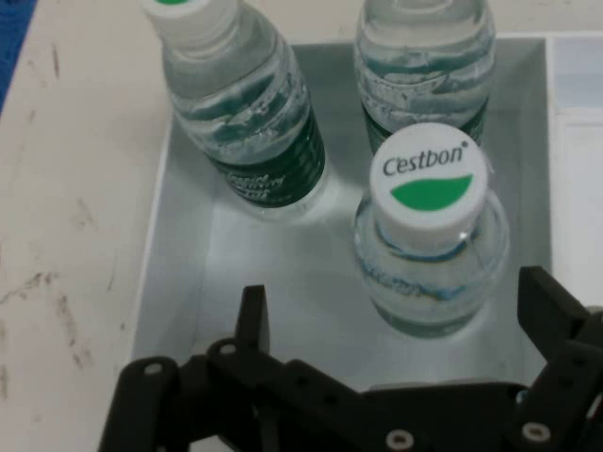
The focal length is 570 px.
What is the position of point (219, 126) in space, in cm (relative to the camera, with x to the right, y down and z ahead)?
(-3.5, -4.1, 23.9)

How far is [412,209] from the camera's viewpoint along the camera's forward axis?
16.3cm

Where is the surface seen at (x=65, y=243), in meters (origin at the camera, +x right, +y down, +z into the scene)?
(-0.158, 0.012, 0.384)

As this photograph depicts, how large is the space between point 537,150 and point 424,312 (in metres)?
0.12

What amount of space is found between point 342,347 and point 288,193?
0.10 m

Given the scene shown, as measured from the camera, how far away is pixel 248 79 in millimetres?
226

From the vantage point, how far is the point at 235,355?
0.436 ft

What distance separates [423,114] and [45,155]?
28.6cm

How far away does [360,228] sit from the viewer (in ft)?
0.67

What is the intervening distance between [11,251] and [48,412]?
11.2 cm

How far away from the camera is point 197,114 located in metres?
0.23

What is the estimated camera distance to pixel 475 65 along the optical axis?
0.23m

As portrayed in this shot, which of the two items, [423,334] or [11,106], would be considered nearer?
[423,334]

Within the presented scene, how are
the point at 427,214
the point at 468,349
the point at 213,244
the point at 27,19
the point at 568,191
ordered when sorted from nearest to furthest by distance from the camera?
the point at 427,214 < the point at 568,191 < the point at 468,349 < the point at 213,244 < the point at 27,19

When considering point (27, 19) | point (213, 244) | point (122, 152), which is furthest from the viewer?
point (27, 19)

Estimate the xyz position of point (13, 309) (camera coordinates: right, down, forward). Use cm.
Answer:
(-18.8, 5.5, 37.6)

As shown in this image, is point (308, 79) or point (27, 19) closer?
point (308, 79)

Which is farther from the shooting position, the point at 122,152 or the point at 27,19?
the point at 27,19

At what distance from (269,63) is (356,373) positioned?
18.1 centimetres

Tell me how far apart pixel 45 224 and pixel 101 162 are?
56 millimetres

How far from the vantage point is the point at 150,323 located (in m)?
0.29

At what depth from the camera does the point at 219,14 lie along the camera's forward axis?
7.76 inches

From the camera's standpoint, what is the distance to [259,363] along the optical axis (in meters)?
0.13
